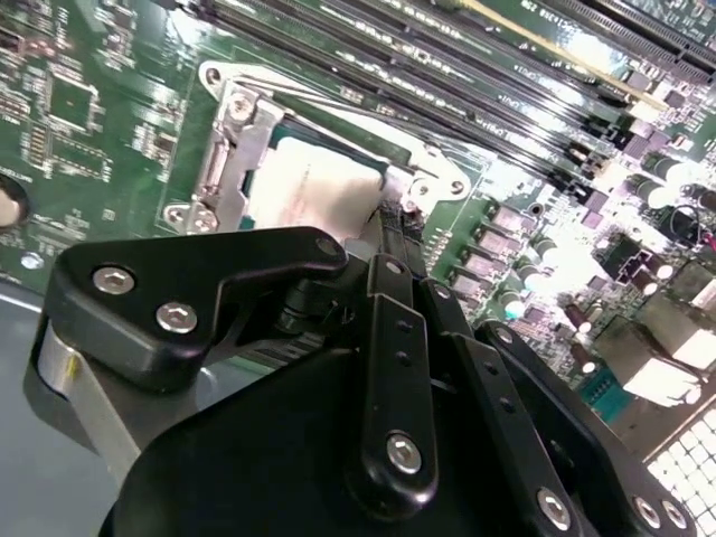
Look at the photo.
1. What's the depth of the spot at pixel (275, 172) in this frame?
A. 5.1 cm
B. 9.0 cm
C. 2.9 cm
D. 15.7 cm
D. 15.7 cm
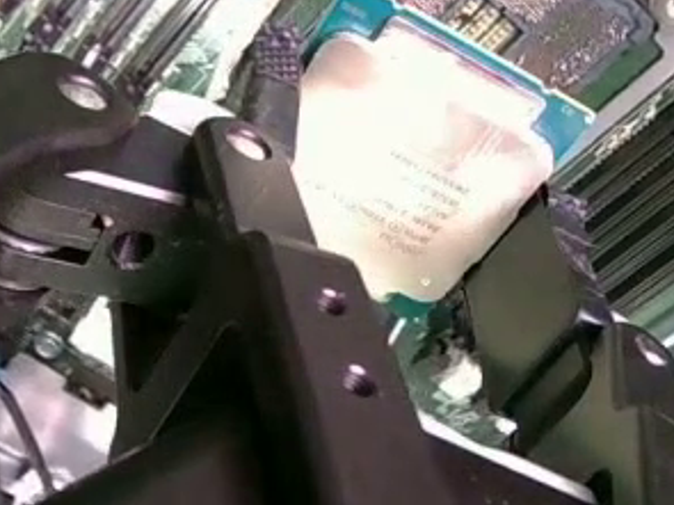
2. What's the depth of the spot at pixel (199, 318) in this frame?
A. 5.0 cm
B. 17.8 cm
C. 9.4 cm
D. 2.6 cm
C. 9.4 cm
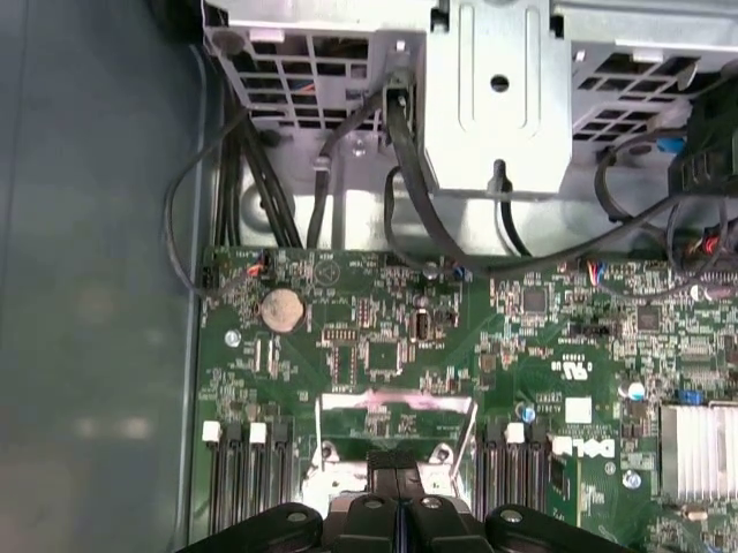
3. What's the depth of the spot at pixel (652, 302) in this frame?
A. 22.7 cm
B. 6.2 cm
C. 9.6 cm
D. 14.7 cm
A. 22.7 cm
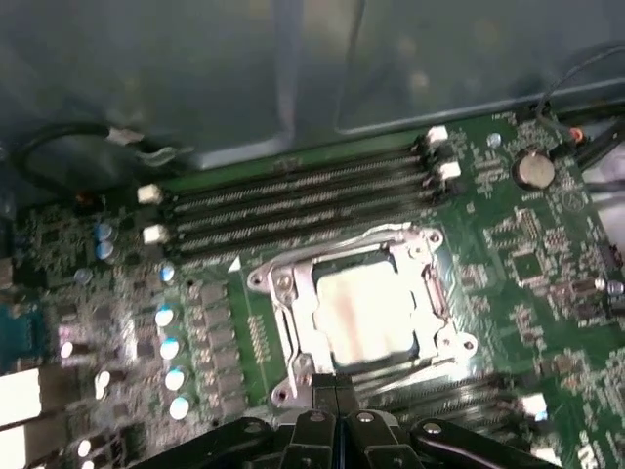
4. What's the depth of the spot at pixel (495, 286) in this frame?
A. 28.0 cm
B. 14.1 cm
C. 10.0 cm
D. 19.9 cm
D. 19.9 cm
